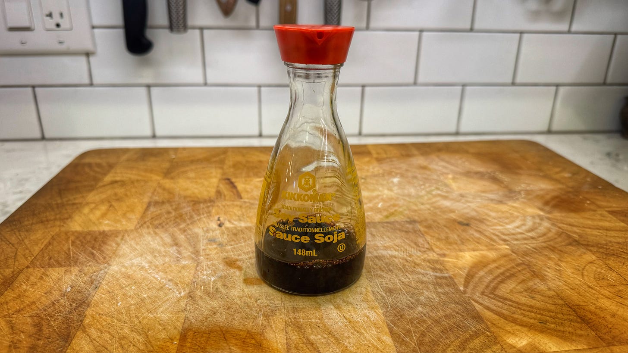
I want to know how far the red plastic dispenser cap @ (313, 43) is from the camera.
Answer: ~29.1 cm.
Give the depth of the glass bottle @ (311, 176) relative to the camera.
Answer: ~32.9 cm.
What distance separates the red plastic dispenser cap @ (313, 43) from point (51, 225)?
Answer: ~23.4 cm.
